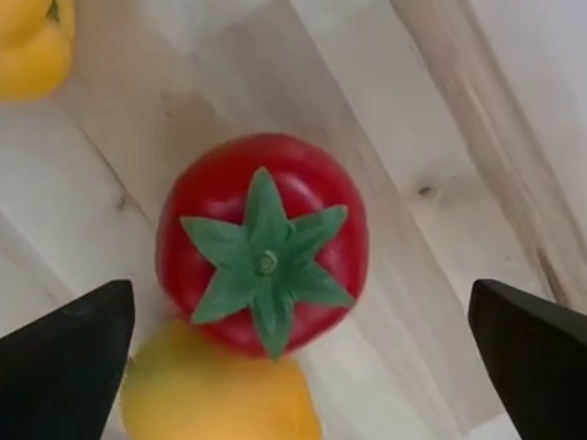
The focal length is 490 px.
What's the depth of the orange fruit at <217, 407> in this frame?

Relative to the camera, the orange fruit at <217, 407> sits at a depth of 6.6 in.

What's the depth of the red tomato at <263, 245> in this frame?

Relative to the camera, the red tomato at <263, 245> sits at a depth of 5.6 in.

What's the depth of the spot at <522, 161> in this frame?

Relative to the camera, the spot at <522, 161> sits at a depth of 8.1 in.

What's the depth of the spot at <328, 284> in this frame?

Relative to the camera, the spot at <328, 284> sits at a depth of 5.5 in.

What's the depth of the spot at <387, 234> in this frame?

Relative to the camera, the spot at <387, 234> sits at a depth of 8.3 in.

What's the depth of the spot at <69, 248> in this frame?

Relative to the camera, the spot at <69, 248> sits at a depth of 7.7 in.

